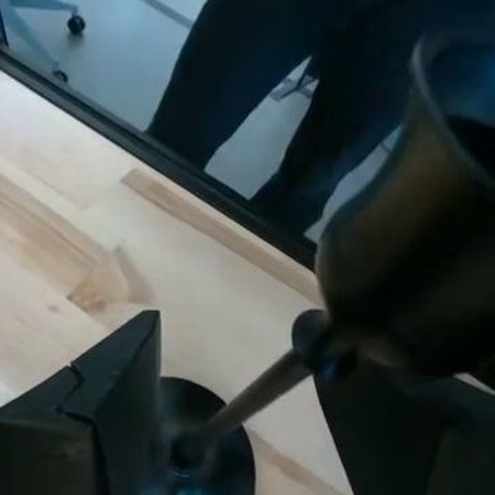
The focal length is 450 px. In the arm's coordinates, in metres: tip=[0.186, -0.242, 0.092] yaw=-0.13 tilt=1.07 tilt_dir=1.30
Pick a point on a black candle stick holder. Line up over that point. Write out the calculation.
Black candle stick holder: at (468, 235)
Going straight down, the gripper lands at: (159, 454)
Offset right in the image ~ 0.012 m
Offset up in the image ~ -0.018 m (measured in the arm's xy plane; from this camera angle, the point appears above the landing spot)
Image right, in the arm's axes = (cos(yaw), sin(yaw)) = (cos(-0.13), sin(-0.13)) = (0.992, -0.130)
Image up, in the arm's axes = (-sin(yaw), cos(yaw)) = (0.130, 0.992)
Move = offset right * image right + offset up * image up = 0.012 * (0.992, -0.130) + (-0.018) * (0.130, 0.992) = (0.010, -0.019) m
Goal = tip + move = (0.186, -0.242) + (0.010, -0.019) = (0.196, -0.261) m
Distance to move = sqrt(0.010**2 + (-0.019)**2) = 0.021 m
Lined up before moving (within 0.02 m)? 0.021 >= 0.02, so no
